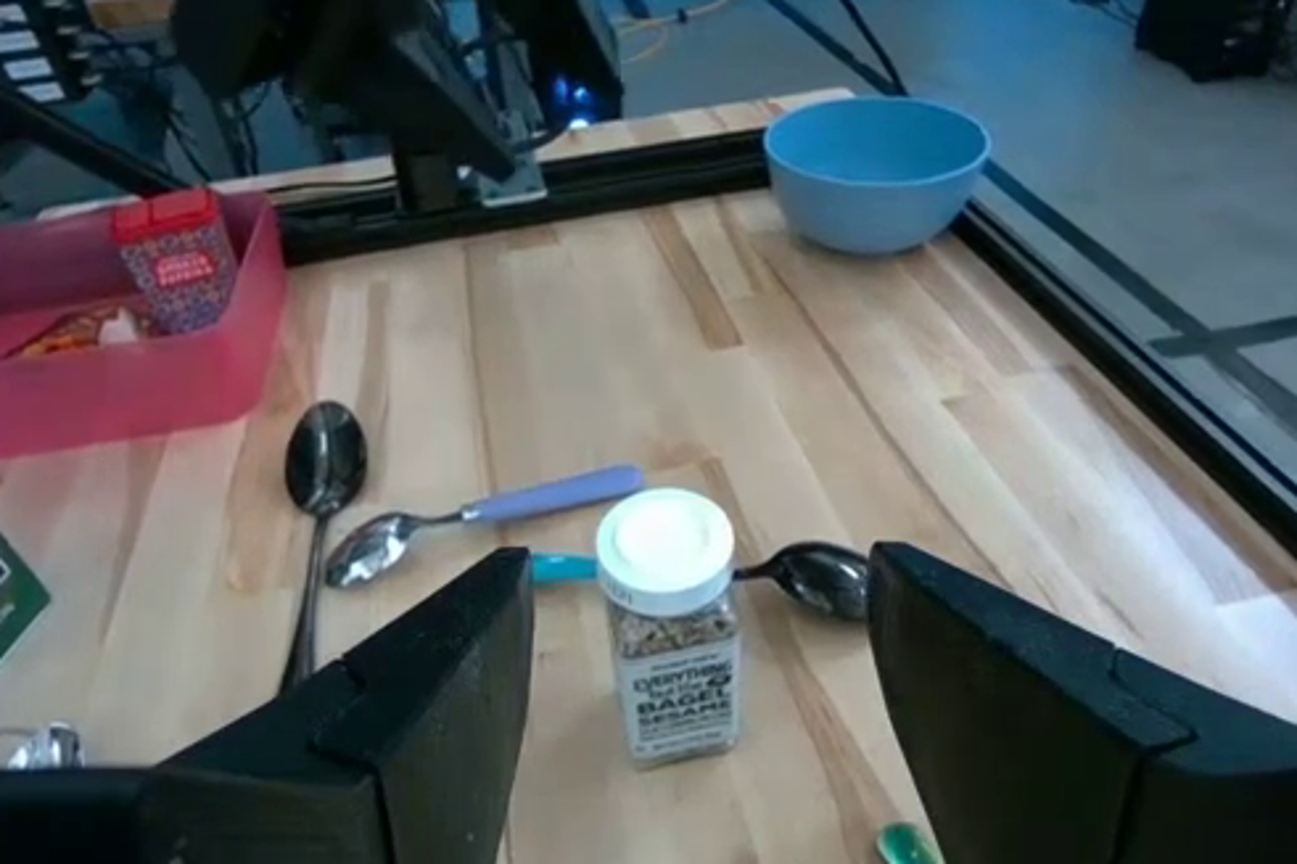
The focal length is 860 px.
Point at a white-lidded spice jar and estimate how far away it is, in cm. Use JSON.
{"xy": [661, 540], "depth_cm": 27.7}
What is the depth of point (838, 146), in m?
0.640
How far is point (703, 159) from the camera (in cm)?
70.8
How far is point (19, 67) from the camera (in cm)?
150.5
